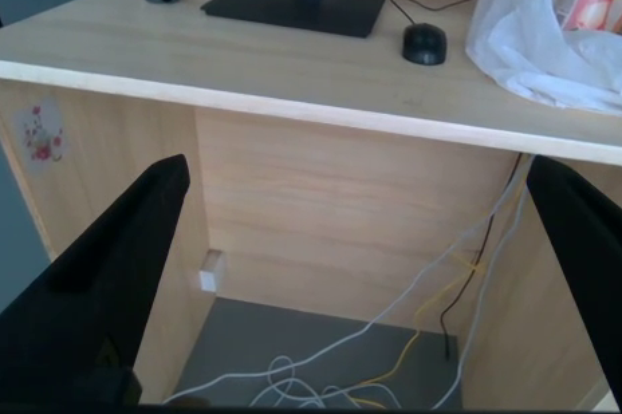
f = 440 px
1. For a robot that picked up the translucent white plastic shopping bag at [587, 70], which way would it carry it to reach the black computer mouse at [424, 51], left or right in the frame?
left
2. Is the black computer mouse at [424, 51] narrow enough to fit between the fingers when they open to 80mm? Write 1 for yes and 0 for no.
1
